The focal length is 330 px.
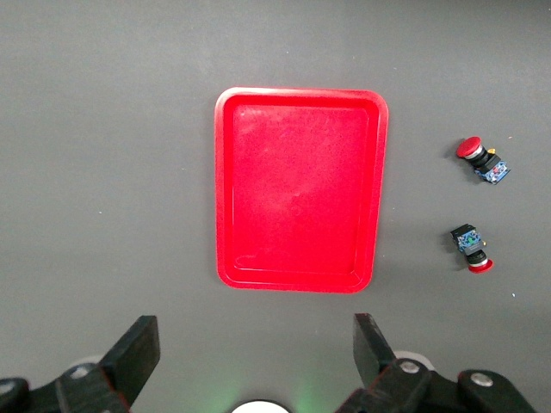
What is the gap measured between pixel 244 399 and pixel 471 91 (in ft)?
2.263

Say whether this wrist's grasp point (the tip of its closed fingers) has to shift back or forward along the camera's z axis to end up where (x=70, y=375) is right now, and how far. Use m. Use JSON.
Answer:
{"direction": "back", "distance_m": 0.060}

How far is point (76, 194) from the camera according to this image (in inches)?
22.64

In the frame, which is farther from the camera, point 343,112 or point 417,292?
point 417,292

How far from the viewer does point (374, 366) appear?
11.8cm

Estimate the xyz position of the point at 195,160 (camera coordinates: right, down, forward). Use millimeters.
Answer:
(-137, -83, 554)

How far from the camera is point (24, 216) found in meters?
0.587

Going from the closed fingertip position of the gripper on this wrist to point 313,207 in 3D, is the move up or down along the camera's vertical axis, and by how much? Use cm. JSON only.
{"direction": "up", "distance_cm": 6.6}

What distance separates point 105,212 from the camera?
58.0 centimetres

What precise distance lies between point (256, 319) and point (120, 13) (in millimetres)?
556

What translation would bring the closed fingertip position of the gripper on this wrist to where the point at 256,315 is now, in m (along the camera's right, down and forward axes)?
(-0.031, 0.133, 0.454)

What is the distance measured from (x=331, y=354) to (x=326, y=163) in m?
0.360

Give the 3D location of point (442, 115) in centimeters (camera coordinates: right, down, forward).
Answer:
(26.0, -15.0, 52.6)

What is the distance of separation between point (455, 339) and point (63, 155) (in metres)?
0.770

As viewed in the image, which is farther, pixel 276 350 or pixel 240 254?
pixel 276 350

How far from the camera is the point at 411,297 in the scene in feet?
1.966

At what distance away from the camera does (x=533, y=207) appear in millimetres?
555

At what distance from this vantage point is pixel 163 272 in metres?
0.604

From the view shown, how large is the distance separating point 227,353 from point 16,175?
0.492 m

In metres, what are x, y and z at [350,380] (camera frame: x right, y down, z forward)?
(0.141, 0.331, 0.643)

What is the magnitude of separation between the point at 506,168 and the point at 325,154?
28.4 cm

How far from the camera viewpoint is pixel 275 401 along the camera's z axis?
662 mm

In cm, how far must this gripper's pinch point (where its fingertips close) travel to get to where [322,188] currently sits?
41.5

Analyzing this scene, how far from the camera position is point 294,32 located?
50.3 cm

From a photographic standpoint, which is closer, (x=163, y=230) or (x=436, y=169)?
(x=436, y=169)
